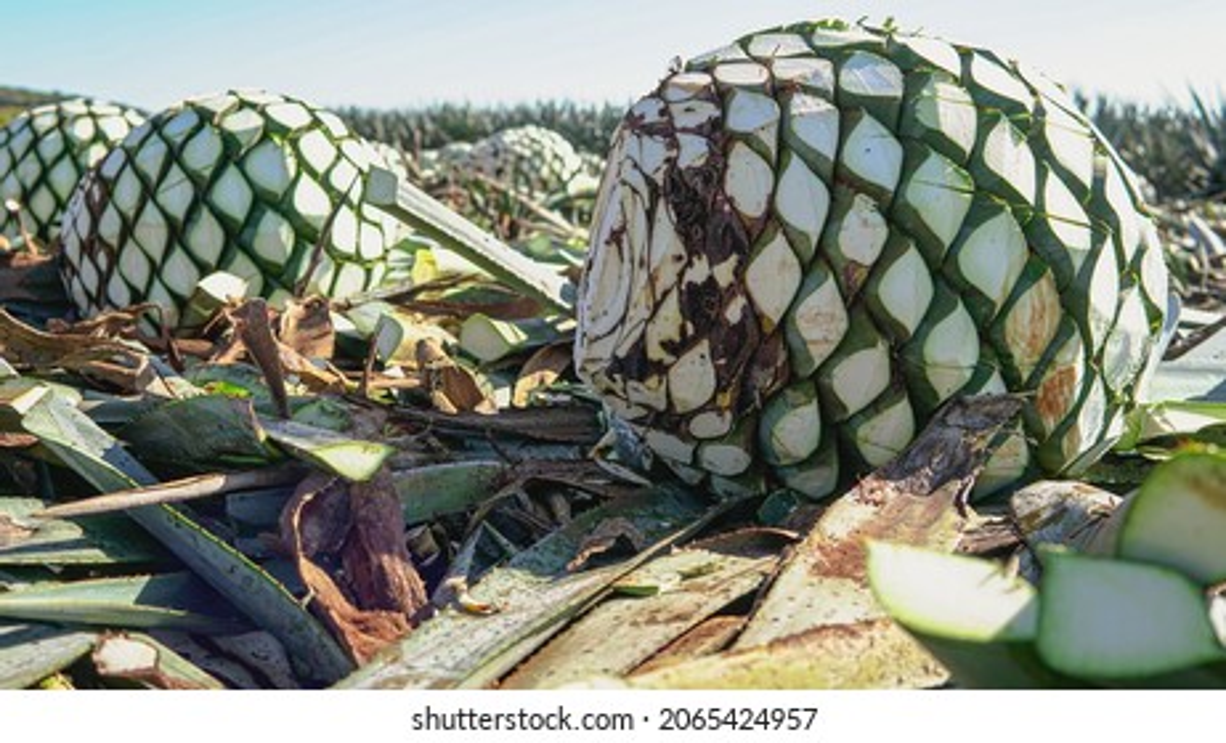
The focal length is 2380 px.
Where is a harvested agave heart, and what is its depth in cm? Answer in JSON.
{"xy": [863, 261], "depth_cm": 230.1}
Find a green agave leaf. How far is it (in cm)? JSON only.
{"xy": [529, 601], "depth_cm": 214.3}
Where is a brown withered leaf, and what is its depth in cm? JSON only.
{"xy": [330, 593], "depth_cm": 217.4}
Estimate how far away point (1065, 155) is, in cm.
239.4
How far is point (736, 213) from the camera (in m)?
2.315
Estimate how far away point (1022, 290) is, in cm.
233.8
